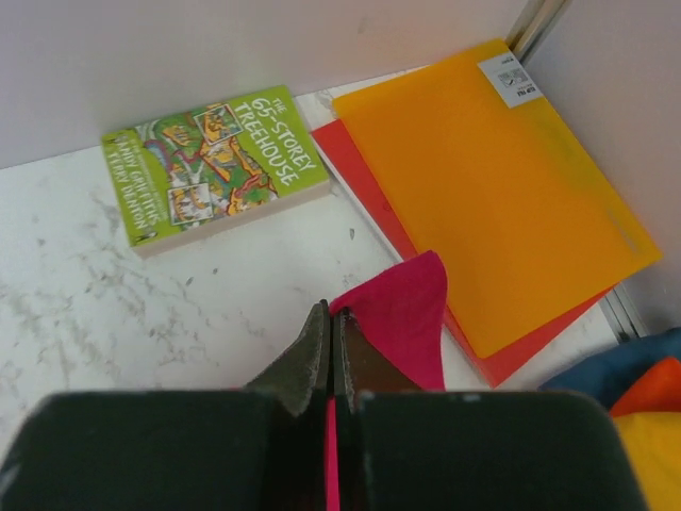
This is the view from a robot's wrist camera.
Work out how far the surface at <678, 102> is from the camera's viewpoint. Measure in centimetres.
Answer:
37.3 cm
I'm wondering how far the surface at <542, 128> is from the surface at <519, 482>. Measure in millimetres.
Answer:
519 mm
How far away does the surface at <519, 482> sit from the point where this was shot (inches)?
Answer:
1.2 in
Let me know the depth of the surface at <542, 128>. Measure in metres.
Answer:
0.471 m
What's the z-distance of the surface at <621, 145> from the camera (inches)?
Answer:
17.1 in
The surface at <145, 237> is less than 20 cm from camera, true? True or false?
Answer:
False
